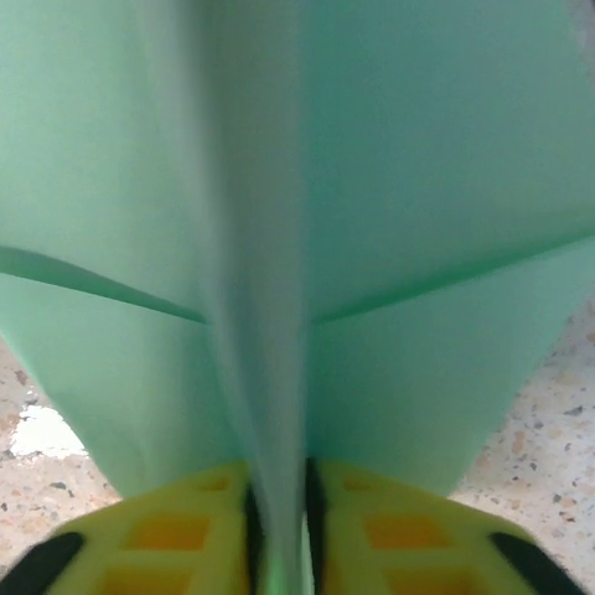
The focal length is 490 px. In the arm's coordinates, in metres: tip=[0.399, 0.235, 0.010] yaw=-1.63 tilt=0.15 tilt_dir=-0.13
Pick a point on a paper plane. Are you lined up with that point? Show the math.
Paper plane: at (288, 248)
Going straight down, the gripper lands at: (284, 482)
Gap right in the picture ≈ 0.000 m
Gap up in the picture ≈ 0.045 m
Picture right, in the arm's axes = (cos(yaw), sin(yaw)) = (cos(-1.63), sin(-1.63)) = (-0.059, -0.998)
Picture up, in the arm's axes = (-sin(yaw), cos(yaw)) = (0.998, -0.059)
Move = gap right * picture right + gap up * picture up = 0.000 * (-0.059, -0.998) + 0.045 * (0.998, -0.059) = (0.045, -0.003) m
Target = tip + move = (0.399, 0.235) + (0.045, -0.003) = (0.444, 0.232) m
Distance to move = sqrt(0.045^2 + (-0.003)^2) = 0.045 m
Lined up (within 0.02 m)? 0.045 >= 0.02, so no
